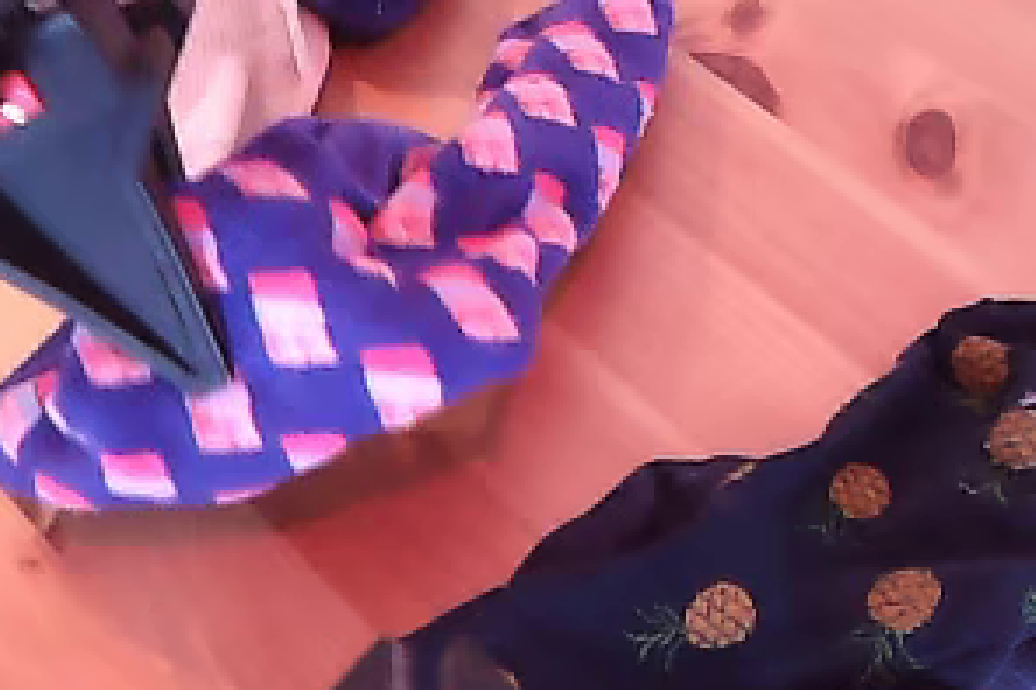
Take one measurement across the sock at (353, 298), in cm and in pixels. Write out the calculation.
Actual size ≈ 7.5 cm
Edge pixels: (275, 127), (411, 423)
Apparent size = √((411 - 275)² + (423 - 127)²) = 326 px
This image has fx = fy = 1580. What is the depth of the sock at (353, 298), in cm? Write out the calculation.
Distance from the camera = focal length × actual size / apparent size = 1580 × 7.5 / 326 = 36.3 cm
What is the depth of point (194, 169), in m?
0.43
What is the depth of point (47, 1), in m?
0.28
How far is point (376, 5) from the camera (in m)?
0.46
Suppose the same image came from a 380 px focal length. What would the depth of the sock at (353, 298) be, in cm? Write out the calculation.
Distance from the camera = focal length × actual size / apparent size = 380 × 7.5 / 326 = 8.7 cm
